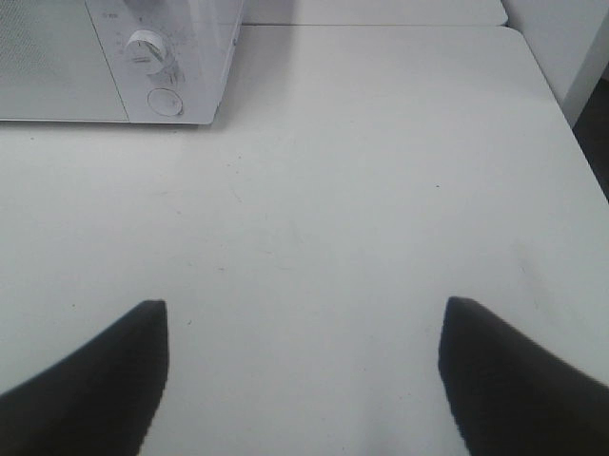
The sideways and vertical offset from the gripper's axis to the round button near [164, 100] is 0.14 m left and 0.00 m up.
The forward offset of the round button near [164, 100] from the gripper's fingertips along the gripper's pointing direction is 0.41 m.
